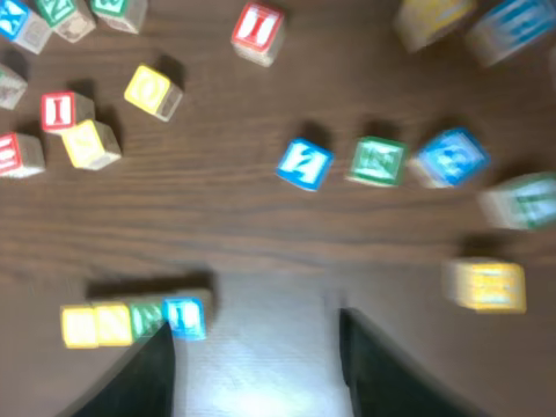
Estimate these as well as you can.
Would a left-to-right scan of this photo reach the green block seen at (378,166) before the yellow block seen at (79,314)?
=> No.
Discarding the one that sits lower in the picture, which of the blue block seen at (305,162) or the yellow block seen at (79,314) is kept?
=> The blue block.
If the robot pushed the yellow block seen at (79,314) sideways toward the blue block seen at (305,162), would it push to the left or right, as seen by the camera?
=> Right.
